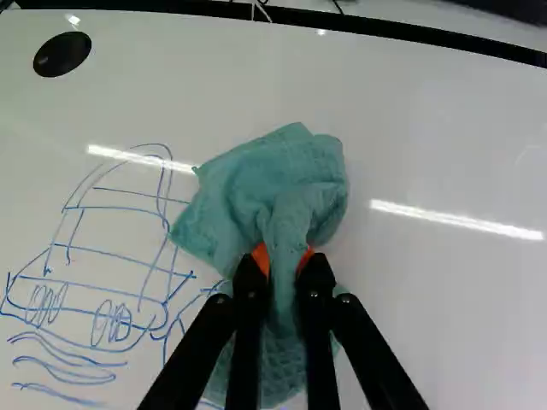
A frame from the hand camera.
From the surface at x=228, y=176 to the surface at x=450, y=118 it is 11.0 inches.
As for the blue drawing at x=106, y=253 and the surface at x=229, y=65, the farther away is the surface at x=229, y=65.
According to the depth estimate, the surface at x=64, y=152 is 9.4 inches from the camera.
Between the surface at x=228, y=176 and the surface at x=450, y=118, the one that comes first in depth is the surface at x=228, y=176.
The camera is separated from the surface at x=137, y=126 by 9.8 inches.
